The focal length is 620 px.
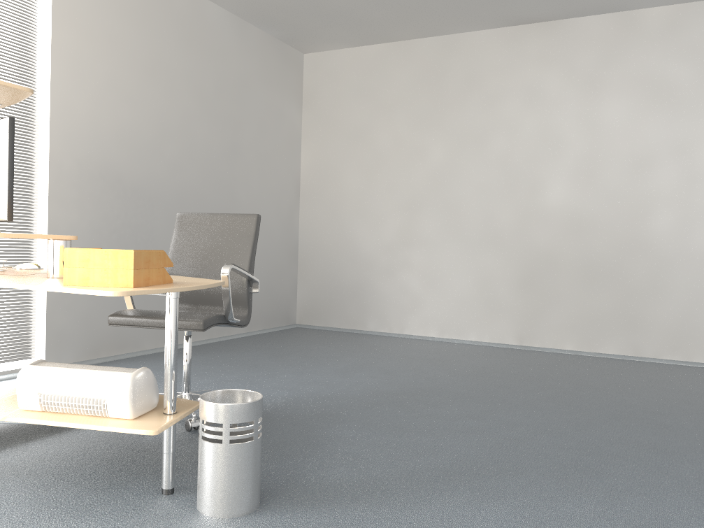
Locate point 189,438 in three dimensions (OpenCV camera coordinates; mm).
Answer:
(-730, 783, 2778)

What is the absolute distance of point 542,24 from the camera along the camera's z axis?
5638 mm

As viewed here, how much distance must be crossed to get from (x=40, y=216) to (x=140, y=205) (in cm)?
81

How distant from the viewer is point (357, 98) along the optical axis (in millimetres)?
6495

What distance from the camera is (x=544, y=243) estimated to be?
5640 mm

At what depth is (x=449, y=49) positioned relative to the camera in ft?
19.8

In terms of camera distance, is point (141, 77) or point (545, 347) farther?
point (545, 347)

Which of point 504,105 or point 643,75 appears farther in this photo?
point 504,105

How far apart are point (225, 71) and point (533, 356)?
3.72 m

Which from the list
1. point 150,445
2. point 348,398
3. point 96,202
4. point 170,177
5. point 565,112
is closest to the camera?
point 150,445

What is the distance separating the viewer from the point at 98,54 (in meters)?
4.38

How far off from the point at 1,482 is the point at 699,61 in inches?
219

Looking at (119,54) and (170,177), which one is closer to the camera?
(119,54)

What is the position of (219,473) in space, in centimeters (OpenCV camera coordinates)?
(-42, 67, 198)

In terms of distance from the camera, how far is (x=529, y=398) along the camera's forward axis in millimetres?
3764

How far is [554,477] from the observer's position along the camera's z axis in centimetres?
243

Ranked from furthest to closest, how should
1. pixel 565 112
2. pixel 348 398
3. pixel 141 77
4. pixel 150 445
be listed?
pixel 565 112 > pixel 141 77 > pixel 348 398 > pixel 150 445

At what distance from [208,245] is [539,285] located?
3418 mm

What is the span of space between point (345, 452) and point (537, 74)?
14.1ft

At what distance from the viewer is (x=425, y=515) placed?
204 cm

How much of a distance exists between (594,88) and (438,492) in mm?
4376

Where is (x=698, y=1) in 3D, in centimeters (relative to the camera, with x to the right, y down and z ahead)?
(284, -215, 508)

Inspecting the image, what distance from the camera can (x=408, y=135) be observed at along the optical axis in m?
6.24
